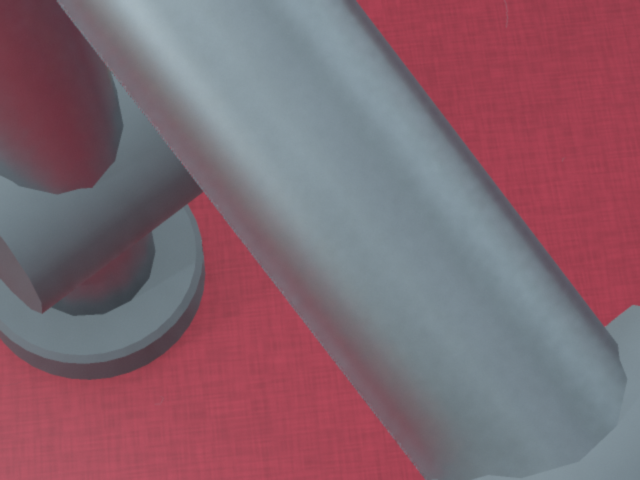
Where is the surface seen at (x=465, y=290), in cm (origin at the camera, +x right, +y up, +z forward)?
(4.8, -1.7, 54.7)

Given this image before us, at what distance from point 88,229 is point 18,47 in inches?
5.56

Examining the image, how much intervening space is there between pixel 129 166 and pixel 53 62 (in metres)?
0.108

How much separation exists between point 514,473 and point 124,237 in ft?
1.364

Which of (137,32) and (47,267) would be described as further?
(47,267)

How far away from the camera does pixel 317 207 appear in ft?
1.789

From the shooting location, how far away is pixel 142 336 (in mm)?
1010

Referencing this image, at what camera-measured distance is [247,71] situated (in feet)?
1.778

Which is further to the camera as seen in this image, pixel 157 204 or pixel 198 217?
pixel 198 217

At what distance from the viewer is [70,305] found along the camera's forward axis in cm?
100.2

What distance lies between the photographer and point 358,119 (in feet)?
1.791

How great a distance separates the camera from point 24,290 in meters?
0.924

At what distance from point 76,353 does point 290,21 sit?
50.1 centimetres

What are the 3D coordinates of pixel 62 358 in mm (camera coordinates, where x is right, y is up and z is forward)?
(-157, -72, 1006)

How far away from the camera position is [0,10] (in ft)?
2.499

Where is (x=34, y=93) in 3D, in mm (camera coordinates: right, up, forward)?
(-141, 72, 815)

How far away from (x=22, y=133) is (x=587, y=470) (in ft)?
1.313

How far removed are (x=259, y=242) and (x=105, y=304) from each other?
0.456 meters

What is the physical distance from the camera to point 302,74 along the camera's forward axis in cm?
54.3

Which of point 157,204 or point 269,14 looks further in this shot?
point 157,204

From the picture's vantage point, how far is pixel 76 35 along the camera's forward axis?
811 mm

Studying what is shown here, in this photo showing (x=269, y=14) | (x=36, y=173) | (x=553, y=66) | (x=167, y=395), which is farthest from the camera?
(x=553, y=66)

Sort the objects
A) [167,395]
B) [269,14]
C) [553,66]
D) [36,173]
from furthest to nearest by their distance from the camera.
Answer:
[553,66]
[167,395]
[36,173]
[269,14]
